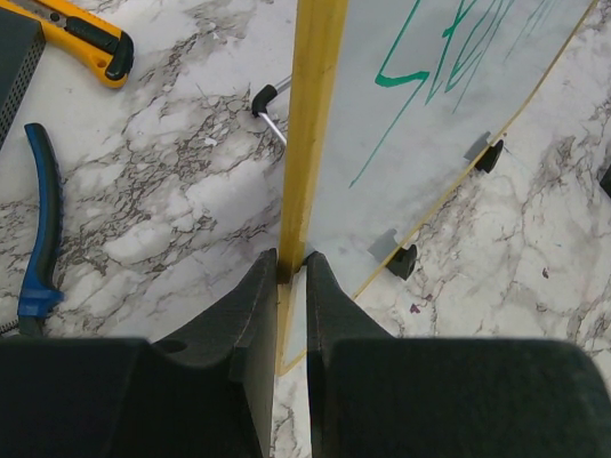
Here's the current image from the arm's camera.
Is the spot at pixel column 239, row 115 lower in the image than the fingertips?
No.
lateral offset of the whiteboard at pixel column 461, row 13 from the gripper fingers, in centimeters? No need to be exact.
Roughly 4 cm to the right.
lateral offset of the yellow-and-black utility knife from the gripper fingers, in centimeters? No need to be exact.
Roughly 13 cm to the left.
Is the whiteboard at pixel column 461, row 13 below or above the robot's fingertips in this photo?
The whiteboard at pixel column 461, row 13 appears above the robot's fingertips in the photo.
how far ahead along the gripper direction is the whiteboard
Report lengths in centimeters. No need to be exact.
I'd say 3 cm.
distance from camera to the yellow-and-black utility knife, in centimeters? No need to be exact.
Close to 28 cm.
